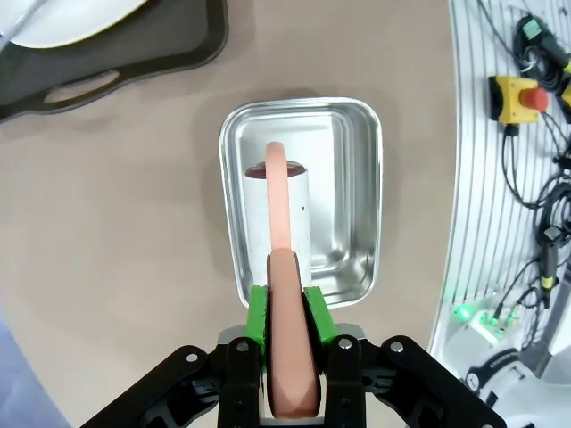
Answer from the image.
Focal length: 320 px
Determine whether the spot at pixel [188, 126] or the white roll at [293, 215] is closer to the camera.
the white roll at [293, 215]
what depth is the spot at pixel [551, 341] at
Use mm.
roughly 685 millimetres
depth from camera for the spot at pixel [46, 300]
Use mm.
roughly 312 millimetres
How much greater is the camera distance to the spot at pixel [366, 300] than to the spot at pixel [130, 152], in mm?
roughly 86 millimetres
The spot at pixel [478, 119] further away than the spot at pixel [350, 182]?
yes
